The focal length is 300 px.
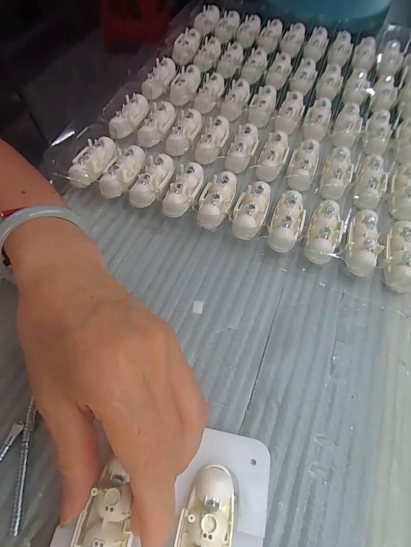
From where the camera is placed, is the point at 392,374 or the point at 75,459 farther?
the point at 392,374

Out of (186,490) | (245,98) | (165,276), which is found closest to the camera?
(186,490)

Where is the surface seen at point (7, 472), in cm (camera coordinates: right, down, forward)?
(-11.4, 11.4, 17.2)

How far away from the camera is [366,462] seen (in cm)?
17.4

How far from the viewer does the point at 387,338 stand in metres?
0.212

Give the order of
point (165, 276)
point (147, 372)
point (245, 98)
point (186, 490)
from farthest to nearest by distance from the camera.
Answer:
point (245, 98) > point (165, 276) > point (186, 490) > point (147, 372)

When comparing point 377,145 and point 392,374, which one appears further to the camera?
point 377,145

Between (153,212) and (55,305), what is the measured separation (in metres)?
0.145

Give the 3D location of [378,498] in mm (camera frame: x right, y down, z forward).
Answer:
(97, 125, 167)

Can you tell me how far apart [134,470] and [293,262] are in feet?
0.595

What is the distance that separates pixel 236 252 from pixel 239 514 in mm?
168

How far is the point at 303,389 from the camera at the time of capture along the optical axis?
0.631 feet

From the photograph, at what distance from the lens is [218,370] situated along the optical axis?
19.9 cm

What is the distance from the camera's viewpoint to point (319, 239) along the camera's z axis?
9.07 inches

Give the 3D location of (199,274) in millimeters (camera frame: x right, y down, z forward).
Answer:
(-5, 1, 235)

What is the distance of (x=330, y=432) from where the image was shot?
180mm

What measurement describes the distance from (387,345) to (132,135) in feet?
0.978

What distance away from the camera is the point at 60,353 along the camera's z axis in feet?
0.412

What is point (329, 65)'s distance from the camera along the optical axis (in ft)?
1.192

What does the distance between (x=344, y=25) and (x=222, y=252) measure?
38.8 cm

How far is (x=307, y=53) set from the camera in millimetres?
378

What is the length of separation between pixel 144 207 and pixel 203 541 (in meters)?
0.220

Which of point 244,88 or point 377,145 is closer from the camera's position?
point 377,145
